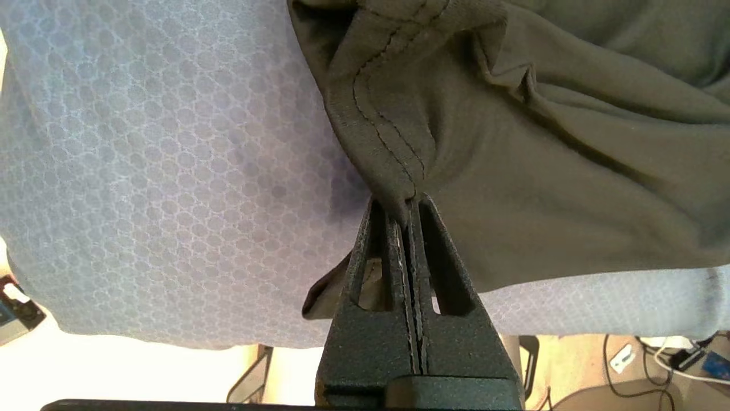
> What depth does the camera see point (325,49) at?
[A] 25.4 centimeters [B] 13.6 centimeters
[B]
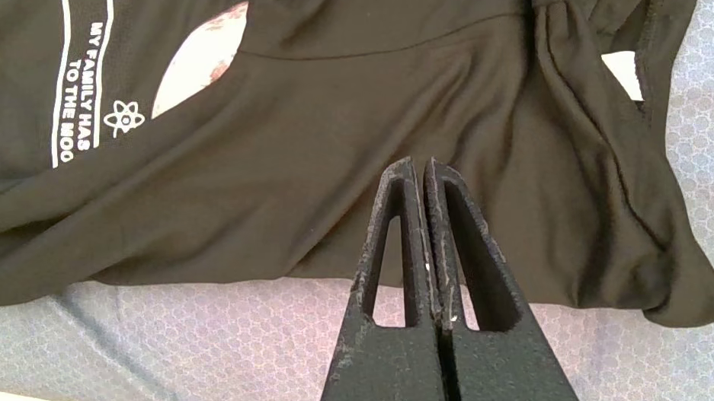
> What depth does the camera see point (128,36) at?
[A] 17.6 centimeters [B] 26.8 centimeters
[B]
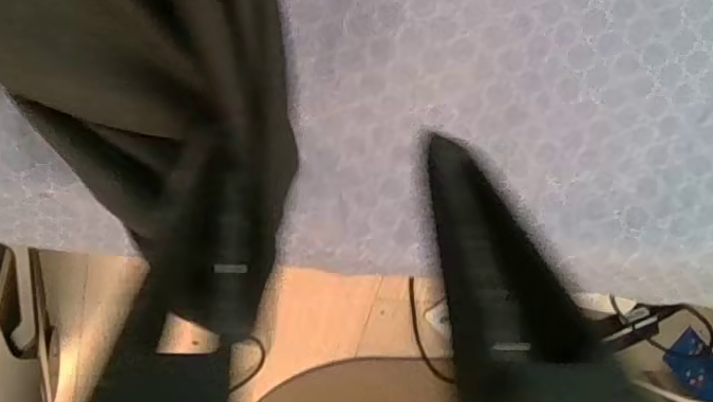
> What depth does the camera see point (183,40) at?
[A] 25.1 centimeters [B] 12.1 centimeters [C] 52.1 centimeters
[B]
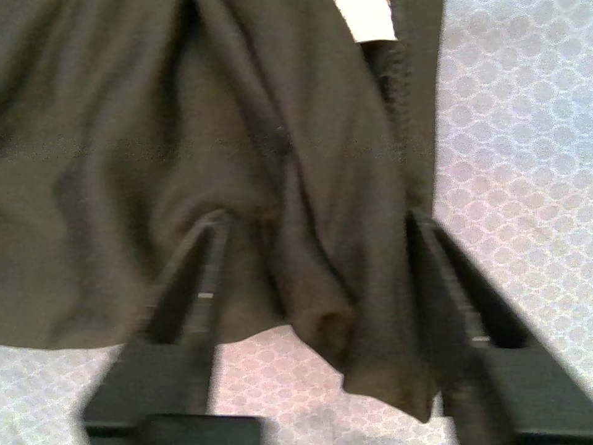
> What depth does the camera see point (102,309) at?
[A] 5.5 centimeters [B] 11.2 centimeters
[B]
